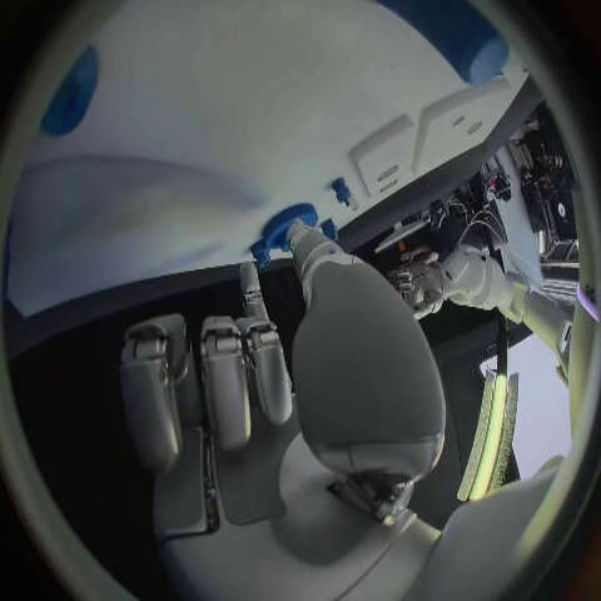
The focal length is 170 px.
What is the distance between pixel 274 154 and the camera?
7.9 cm

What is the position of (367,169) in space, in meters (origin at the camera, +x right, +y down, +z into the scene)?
(0.061, -0.091, 0.121)

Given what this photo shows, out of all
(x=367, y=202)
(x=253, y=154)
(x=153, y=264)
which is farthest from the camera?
(x=367, y=202)

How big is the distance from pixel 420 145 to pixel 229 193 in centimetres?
17.1

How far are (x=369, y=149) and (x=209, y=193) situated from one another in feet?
0.37

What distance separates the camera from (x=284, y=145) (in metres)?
0.08

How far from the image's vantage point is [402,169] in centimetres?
14.4

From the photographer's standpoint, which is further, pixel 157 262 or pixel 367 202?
pixel 367 202

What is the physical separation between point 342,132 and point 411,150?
0.09 metres

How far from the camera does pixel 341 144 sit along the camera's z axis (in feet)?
0.30

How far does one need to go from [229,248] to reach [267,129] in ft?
0.37

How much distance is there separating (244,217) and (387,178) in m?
0.15

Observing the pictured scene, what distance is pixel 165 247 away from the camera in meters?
0.10

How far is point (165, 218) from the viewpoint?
77mm

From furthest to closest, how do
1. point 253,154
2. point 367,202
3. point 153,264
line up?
point 367,202, point 153,264, point 253,154

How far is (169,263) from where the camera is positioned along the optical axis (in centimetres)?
11.9

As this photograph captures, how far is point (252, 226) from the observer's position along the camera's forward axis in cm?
14.4

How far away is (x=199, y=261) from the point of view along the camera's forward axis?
0.15 metres

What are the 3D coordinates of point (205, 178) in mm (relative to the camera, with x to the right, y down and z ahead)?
(-47, -51, 71)

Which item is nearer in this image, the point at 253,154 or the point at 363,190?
the point at 253,154

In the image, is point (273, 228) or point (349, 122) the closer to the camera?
point (349, 122)

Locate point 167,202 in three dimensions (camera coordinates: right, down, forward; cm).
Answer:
(-6.9, -4.2, 6.8)

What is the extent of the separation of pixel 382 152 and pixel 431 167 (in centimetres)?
15.1
